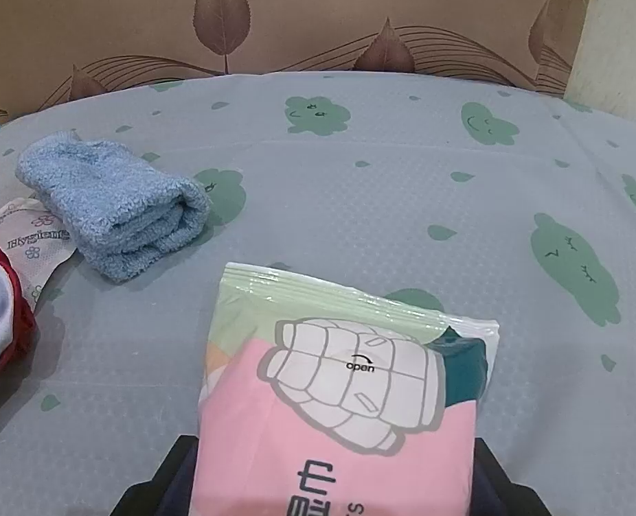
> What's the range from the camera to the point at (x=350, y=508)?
Approx. 3.0 in
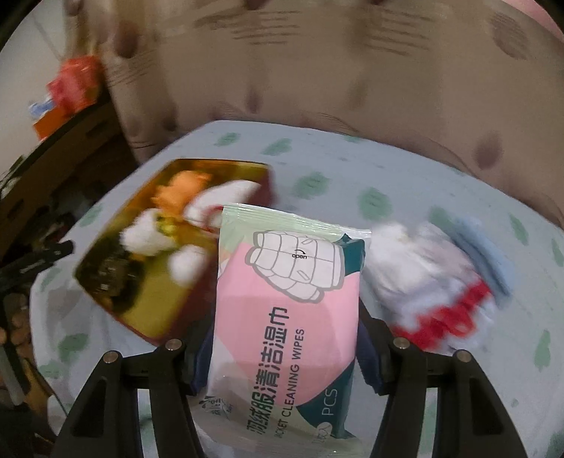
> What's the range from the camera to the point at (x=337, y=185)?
Approx. 12.6 in
